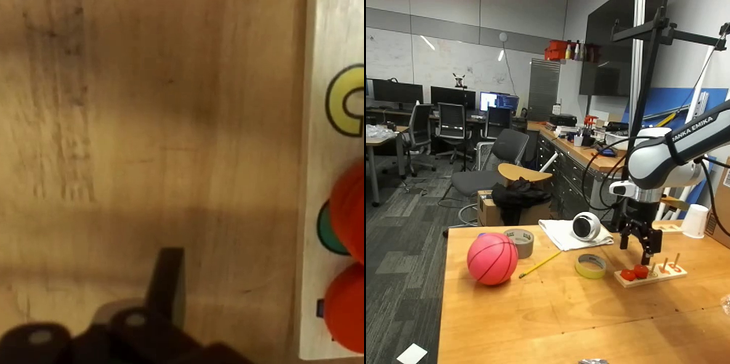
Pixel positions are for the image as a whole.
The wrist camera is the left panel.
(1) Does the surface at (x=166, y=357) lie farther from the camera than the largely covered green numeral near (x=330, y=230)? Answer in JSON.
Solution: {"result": false}
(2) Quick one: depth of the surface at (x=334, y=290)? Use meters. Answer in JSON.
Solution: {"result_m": 0.192}
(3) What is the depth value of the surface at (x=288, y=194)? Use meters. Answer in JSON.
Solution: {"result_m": 0.199}
